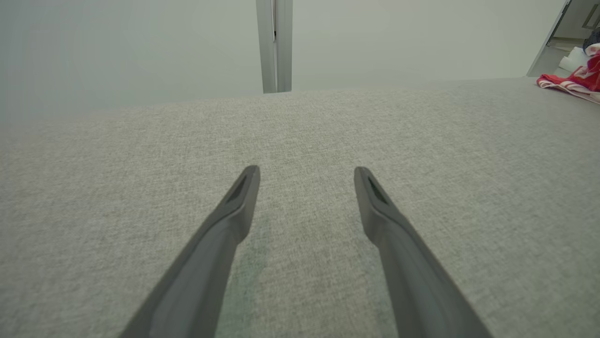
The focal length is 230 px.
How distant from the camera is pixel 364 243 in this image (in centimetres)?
10.9

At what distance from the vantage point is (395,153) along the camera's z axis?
16.6 cm

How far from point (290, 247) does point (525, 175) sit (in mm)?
168

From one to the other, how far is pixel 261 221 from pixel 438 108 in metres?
0.219

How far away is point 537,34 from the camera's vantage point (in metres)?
0.744

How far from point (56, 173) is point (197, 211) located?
11.3 cm

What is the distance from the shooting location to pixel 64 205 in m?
0.122

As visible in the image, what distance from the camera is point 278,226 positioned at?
0.379ft

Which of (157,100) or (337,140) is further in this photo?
(157,100)

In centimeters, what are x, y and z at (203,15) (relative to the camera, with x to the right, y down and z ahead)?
(-19.8, -29.3, 45.5)

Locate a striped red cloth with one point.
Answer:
(570,84)

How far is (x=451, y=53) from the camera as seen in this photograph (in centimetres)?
68.5

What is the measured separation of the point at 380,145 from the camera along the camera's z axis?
0.572 ft

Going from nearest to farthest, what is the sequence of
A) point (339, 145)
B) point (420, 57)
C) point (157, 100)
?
point (339, 145) → point (157, 100) → point (420, 57)

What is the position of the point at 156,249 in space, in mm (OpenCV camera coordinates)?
(-67, 41, 104)

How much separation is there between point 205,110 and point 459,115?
25.2 cm

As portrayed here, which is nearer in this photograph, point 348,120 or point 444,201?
point 444,201

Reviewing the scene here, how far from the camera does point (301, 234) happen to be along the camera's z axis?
0.367ft
